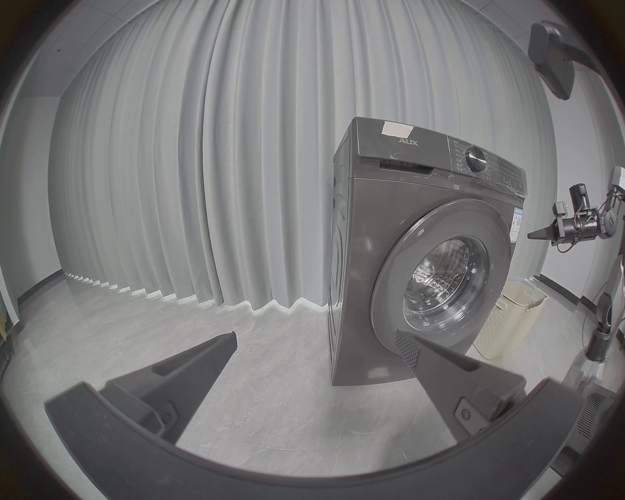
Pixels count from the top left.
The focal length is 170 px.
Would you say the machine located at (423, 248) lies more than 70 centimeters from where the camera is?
No
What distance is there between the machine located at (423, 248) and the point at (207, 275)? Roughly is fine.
111 centimeters
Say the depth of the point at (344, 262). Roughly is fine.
40 centimeters
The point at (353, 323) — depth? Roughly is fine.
42 centimeters
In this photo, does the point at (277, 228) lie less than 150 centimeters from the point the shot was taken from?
Yes
